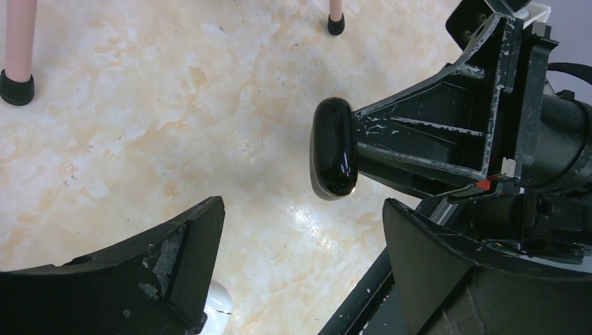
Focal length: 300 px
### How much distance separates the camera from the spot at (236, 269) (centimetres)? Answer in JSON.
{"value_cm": 28.6}

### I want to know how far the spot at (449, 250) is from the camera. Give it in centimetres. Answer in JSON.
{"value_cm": 8.5}

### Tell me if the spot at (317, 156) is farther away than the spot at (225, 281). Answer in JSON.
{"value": false}

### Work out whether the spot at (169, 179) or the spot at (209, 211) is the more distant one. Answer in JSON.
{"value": "spot at (169, 179)"}

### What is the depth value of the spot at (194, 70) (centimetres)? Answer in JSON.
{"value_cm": 29.1}

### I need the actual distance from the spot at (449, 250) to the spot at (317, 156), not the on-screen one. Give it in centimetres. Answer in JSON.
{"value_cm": 7.9}

